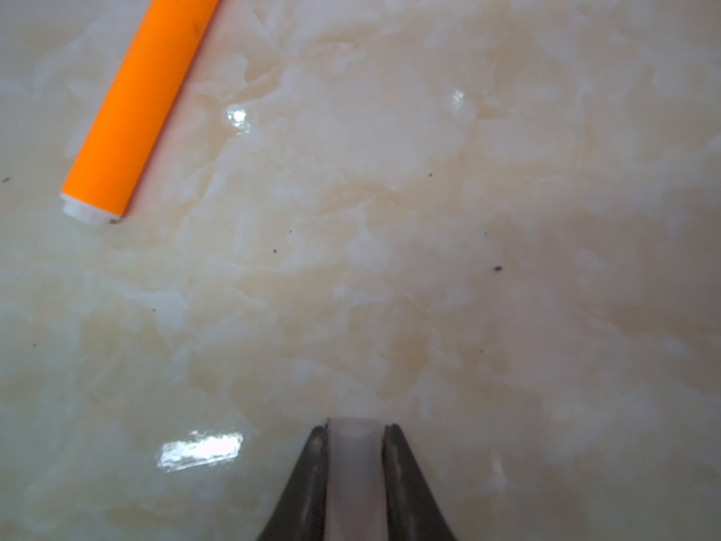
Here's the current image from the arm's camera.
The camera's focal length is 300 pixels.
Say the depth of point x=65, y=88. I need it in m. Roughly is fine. 0.11 meters
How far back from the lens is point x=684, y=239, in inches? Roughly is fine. 4 inches
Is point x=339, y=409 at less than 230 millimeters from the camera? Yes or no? Yes
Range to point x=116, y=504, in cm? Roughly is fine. 10 centimeters
